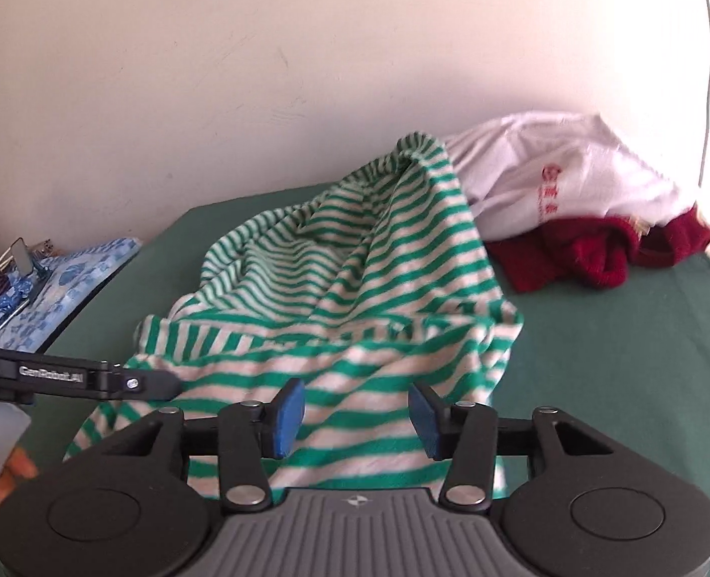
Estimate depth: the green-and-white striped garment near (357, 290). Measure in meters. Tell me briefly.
About 0.319 m.

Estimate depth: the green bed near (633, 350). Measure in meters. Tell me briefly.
About 0.200 m.

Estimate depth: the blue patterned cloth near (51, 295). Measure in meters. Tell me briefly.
About 0.545 m.

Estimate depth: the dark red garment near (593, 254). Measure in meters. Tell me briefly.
About 0.260 m.

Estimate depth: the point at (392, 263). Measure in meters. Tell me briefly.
About 0.306 m.

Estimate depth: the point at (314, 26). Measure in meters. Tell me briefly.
About 0.463 m.

